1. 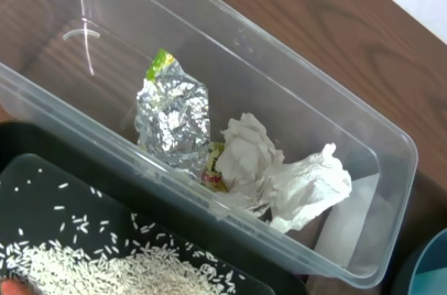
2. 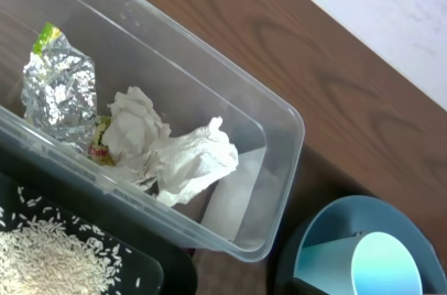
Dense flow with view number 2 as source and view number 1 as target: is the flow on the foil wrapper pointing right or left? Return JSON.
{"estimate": "right"}
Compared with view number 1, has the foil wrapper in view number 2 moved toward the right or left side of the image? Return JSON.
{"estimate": "left"}
